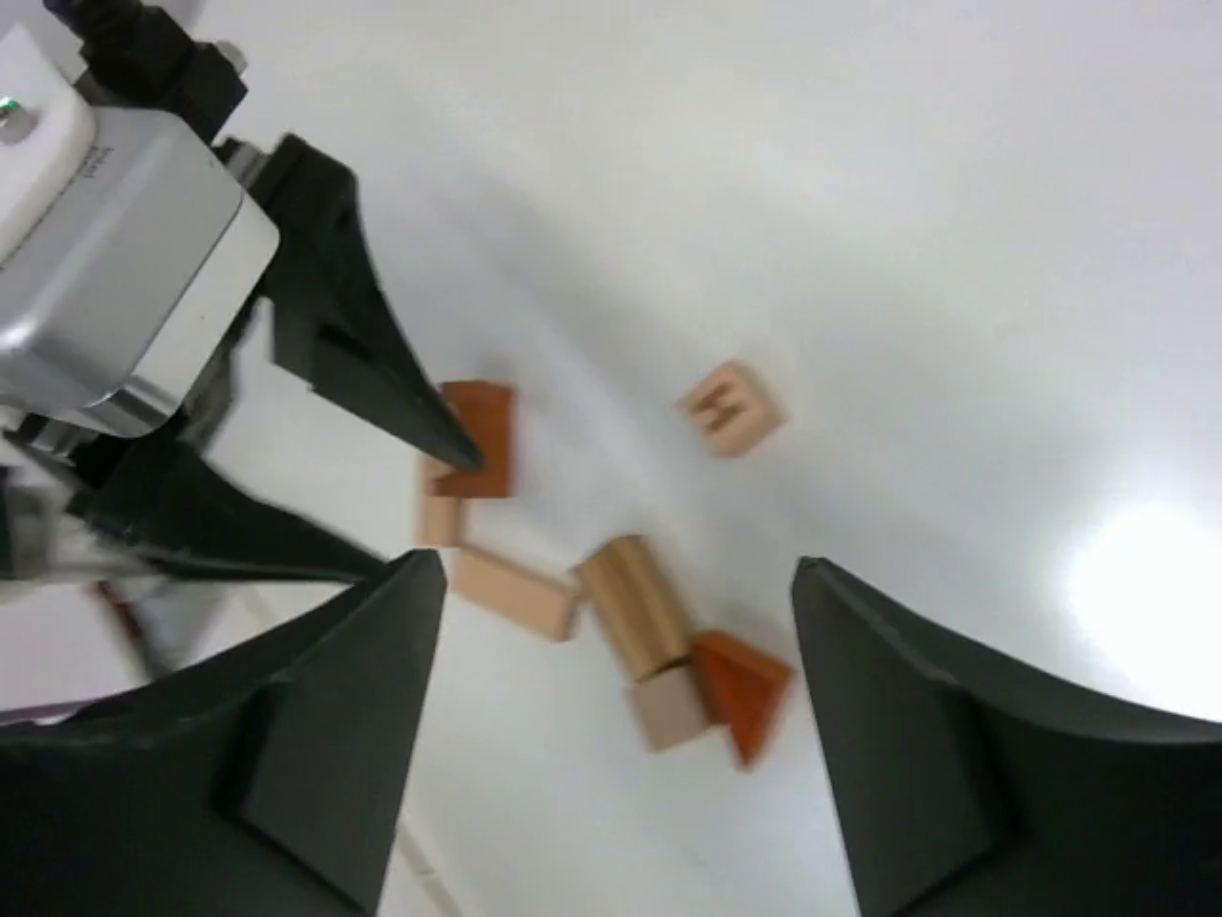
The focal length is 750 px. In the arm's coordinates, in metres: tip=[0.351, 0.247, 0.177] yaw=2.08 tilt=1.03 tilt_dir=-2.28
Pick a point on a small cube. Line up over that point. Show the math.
Small cube: pixel (732, 409)
Spot straight below the gripper: (844, 550)
Gap right in the image ~ -0.038 m
Gap up in the image ~ 0.059 m
Image right, in the arm's axes = (cos(yaw), sin(yaw)) = (cos(2.08), sin(2.08)) = (-0.487, 0.873)
Image up, in the arm's axes = (-sin(yaw), cos(yaw)) = (-0.873, -0.487)
Move = gap right * image right + gap up * image up = -0.038 * (-0.487, 0.873) + 0.059 * (-0.873, -0.487) = (-0.033, -0.062) m
Goal = tip + move = (0.351, 0.247) + (-0.033, -0.062) = (0.318, 0.185) m
Length of the move = sqrt((-0.033)**2 + (-0.062)**2) = 0.070 m
Already lined up (within 0.02 m)? 0.070 >= 0.02, so no
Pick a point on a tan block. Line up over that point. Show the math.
Tan block: pixel (541, 602)
Spot straight below the gripper: (844, 550)
Gap right in the image ~ -0.147 m
Gap up in the image ~ -0.027 m
Image right, in the arm's axes = (cos(yaw), sin(yaw)) = (cos(2.08), sin(2.08)) = (-0.487, 0.873)
Image up, in the arm's axes = (-sin(yaw), cos(yaw)) = (-0.873, -0.487)
Move = gap right * image right + gap up * image up = -0.147 * (-0.487, 0.873) + (-0.027) * (-0.873, -0.487) = (0.095, -0.115) m
Goal = tip + move = (0.351, 0.247) + (0.095, -0.115) = (0.446, 0.132) m
Length of the move = sqrt(0.095**2 + (-0.115)**2) = 0.149 m
Already lined up (within 0.02 m)? 0.149 >= 0.02, so no
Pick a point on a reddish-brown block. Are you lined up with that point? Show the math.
Reddish-brown block: pixel (745, 679)
Spot straight below the gripper: (844, 550)
Gap right in the image ~ -0.036 m
Gap up in the image ~ -0.052 m
Image right, in the arm's axes = (cos(yaw), sin(yaw)) = (cos(2.08), sin(2.08)) = (-0.487, 0.873)
Image up, in the arm's axes = (-sin(yaw), cos(yaw)) = (-0.873, -0.487)
Move = gap right * image right + gap up * image up = -0.036 * (-0.487, 0.873) + (-0.052) * (-0.873, -0.487) = (0.063, -0.006) m
Goal = tip + move = (0.351, 0.247) + (0.063, -0.006) = (0.414, 0.241) m
Length of the move = sqrt(0.063**2 + (-0.006)**2) = 0.063 m
Lined up (within 0.02 m)? 0.063 >= 0.02, so no
